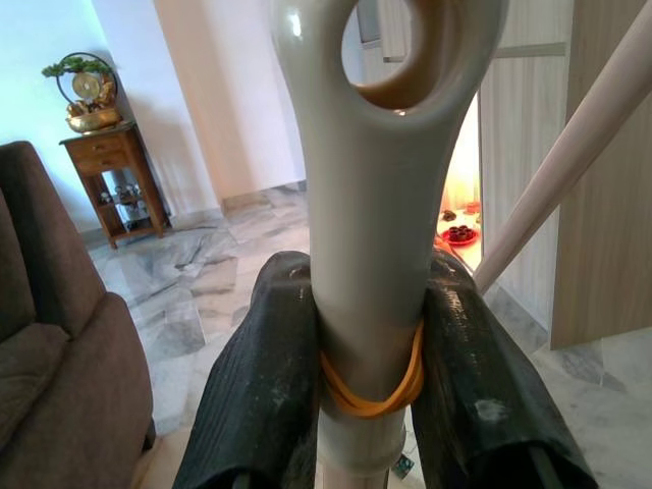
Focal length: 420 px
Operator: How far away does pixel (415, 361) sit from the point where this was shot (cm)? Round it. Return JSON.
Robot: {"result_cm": 7}
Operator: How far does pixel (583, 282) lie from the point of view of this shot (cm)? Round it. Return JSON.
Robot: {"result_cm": 102}
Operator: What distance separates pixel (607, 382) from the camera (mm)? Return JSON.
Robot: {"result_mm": 979}
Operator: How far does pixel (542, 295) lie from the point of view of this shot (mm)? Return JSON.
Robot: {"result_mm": 1095}
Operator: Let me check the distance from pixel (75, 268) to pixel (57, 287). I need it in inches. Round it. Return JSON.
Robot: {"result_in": 2}
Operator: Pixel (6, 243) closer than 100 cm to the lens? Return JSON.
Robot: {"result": true}
